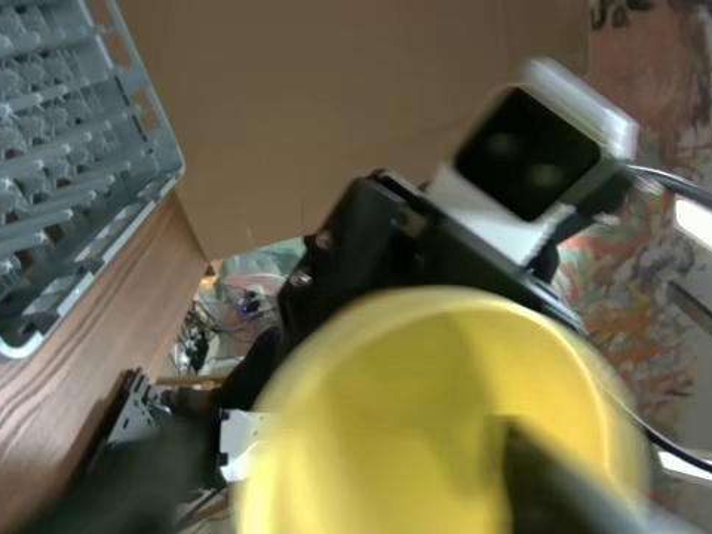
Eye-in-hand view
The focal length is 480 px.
The scene depth at the point at (101, 389) is 58.2cm.
The range from the camera to the point at (643, 347) is 295.9cm.
The camera's distance to the point at (122, 28) comes out to 65.3cm.
